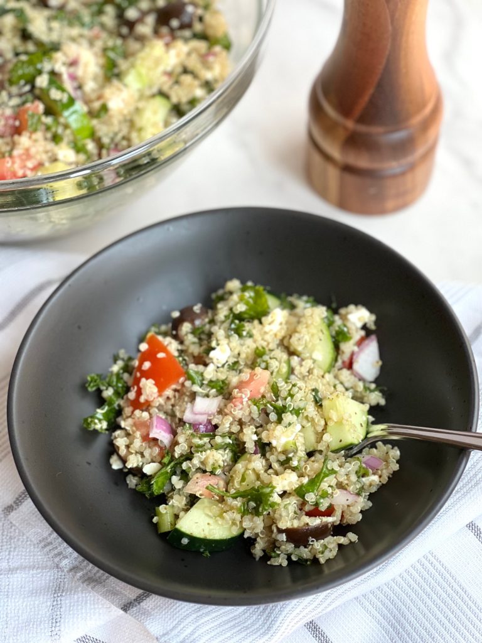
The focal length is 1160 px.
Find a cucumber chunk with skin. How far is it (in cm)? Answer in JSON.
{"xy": [204, 529], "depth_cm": 48.8}
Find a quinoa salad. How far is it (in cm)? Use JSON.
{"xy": [250, 423], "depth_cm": 50.9}
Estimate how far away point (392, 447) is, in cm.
52.4
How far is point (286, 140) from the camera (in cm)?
69.3
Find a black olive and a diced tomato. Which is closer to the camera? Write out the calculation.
Black olive: pixel (307, 533), depth ≈ 48.1 cm
Diced tomato: pixel (155, 370), depth ≈ 53.6 cm
Depths: 48.1 < 53.6
Closer to the camera: black olive
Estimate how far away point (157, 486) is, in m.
0.51
